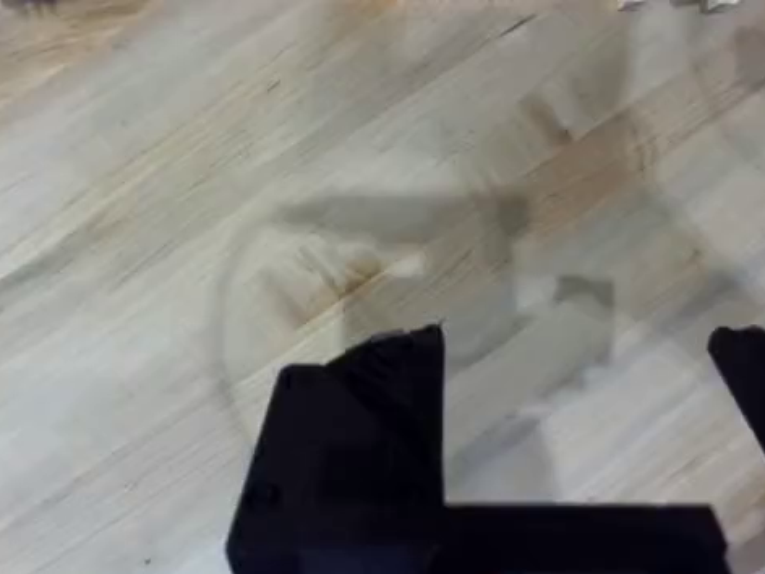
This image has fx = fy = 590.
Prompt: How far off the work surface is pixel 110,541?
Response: 0.000m

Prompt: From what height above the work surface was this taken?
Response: 0.420m

